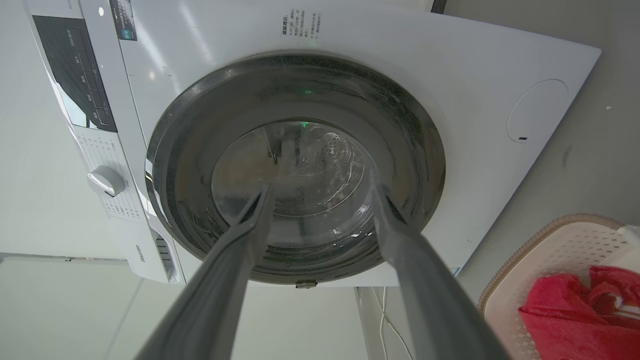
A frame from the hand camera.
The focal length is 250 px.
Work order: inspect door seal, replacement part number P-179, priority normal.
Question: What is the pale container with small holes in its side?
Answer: It is a plastic laundry basket.

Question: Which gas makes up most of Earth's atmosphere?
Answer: Nitrogen

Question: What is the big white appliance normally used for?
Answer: Washing clothes

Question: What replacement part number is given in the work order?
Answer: The replacement part number is P-179.

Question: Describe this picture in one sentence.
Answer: A gripper's two fingers point toward the closed round door of a white front-loading washing machine, with a light-colored basket holding red fabric on the floor nearby.

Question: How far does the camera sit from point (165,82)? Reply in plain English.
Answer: Its depth is about 0.345 meters.

